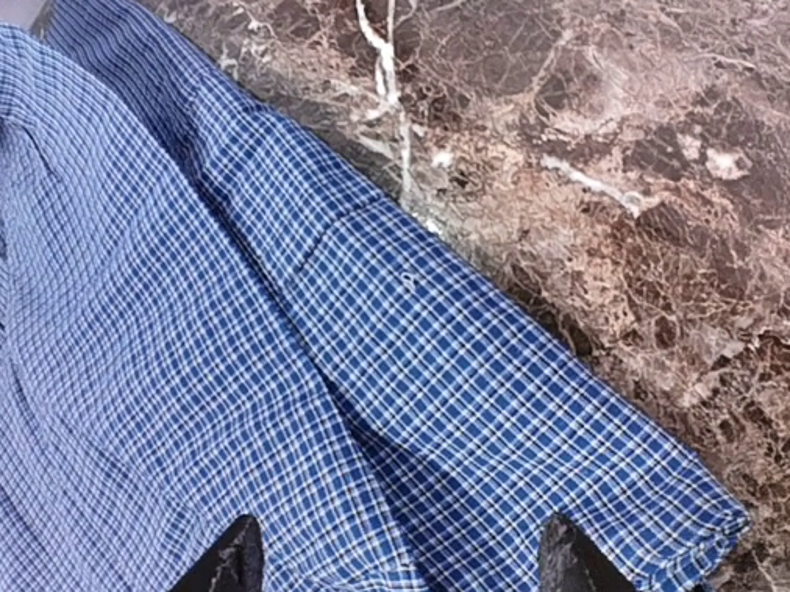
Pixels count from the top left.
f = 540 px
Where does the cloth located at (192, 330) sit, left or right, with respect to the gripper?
Left.

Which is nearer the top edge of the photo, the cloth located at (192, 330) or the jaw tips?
The cloth located at (192, 330).

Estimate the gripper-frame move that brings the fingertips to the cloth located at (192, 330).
Left: 91 millimeters, down: 31 millimeters, forward: 125 millimeters.

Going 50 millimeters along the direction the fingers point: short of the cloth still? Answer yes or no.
Yes.

